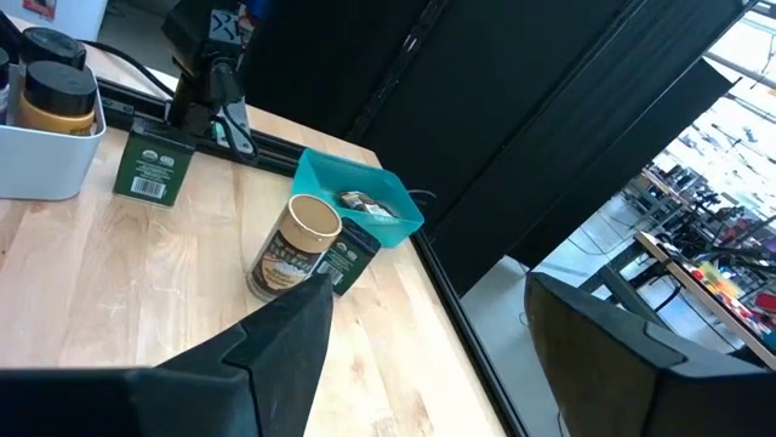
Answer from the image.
**The cylinder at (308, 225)'s position minus the fingertip position, in camera axes x right, y up, z forward, units of centimetres: what is it?**
-9.3, 1.4, 28.2

**Give me the position of the black lid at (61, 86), taking the gripper's closed fingertip point as the reference, in centimetres along the camera axes (x right, y up, z forward).**
-27.1, 12.4, 19.6

